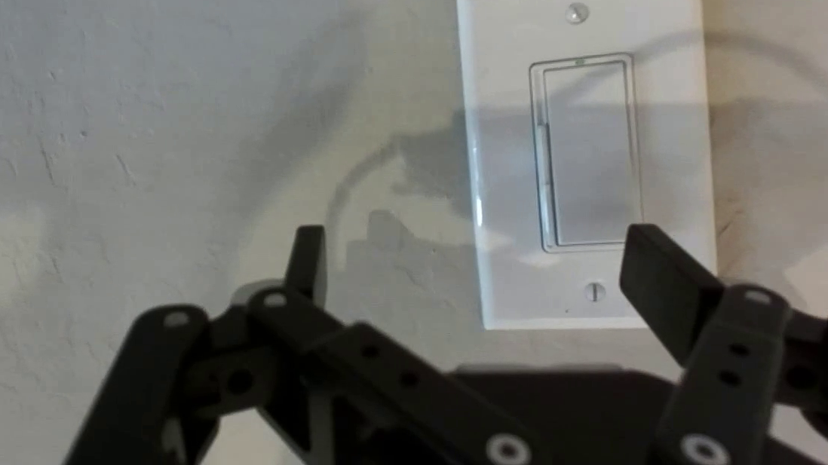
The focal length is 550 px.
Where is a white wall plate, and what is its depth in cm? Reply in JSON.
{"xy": [584, 81], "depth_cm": 19.0}
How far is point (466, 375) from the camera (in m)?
0.10
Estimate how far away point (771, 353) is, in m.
0.09
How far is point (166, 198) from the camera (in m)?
0.23
